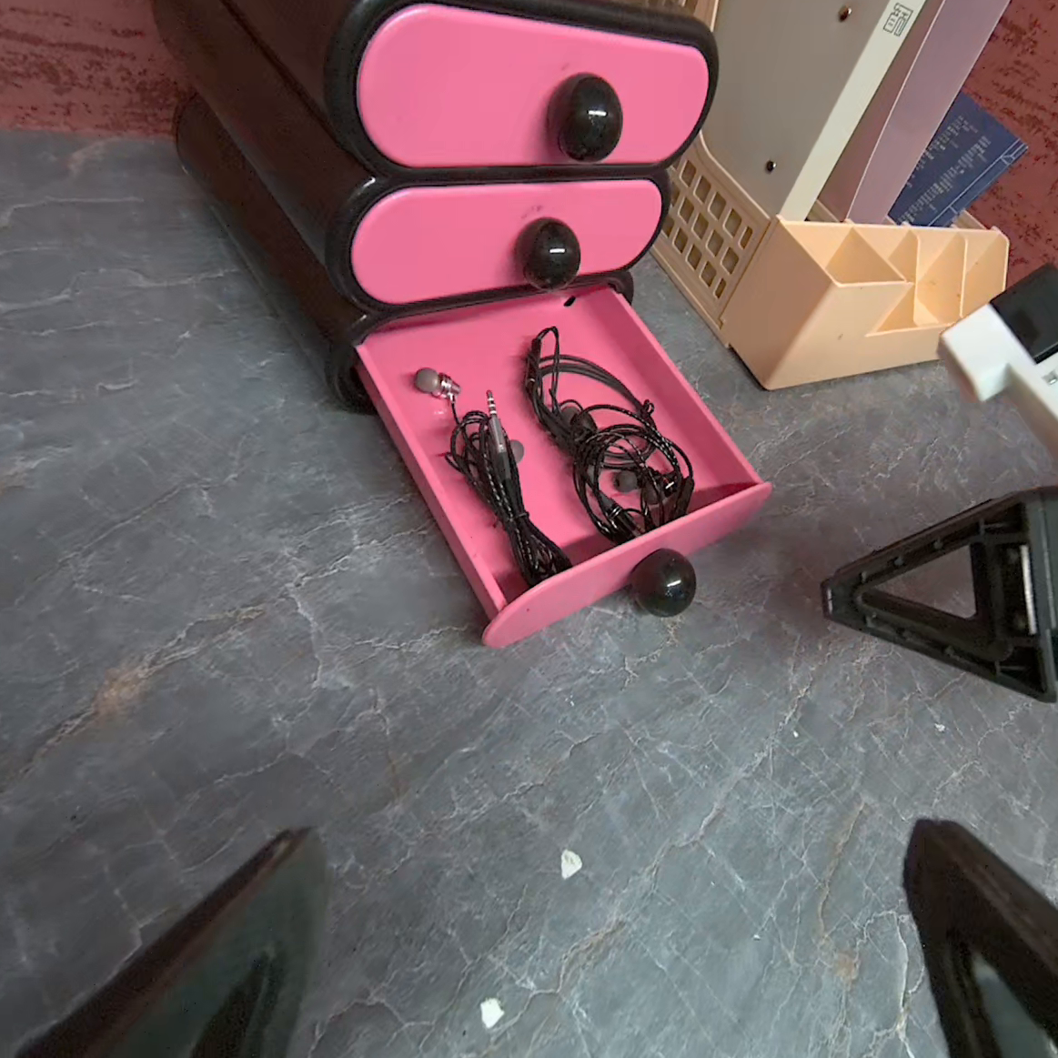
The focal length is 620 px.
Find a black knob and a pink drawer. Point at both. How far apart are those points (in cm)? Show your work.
Black knob: pixel (585, 105), depth ≈ 24.2 cm
Pink drawer: pixel (470, 343), depth ≈ 35.8 cm
Offset across the image ≈ 9.4 cm
Depth offset = 35.8 - 24.2 = 11.6 cm
Total distance = √(offset across the image² + depth offset²) = √(9.4² + 11.6²) = 14.9 cm
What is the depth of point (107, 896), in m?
0.182
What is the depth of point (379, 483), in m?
0.300
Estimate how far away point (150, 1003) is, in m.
0.062
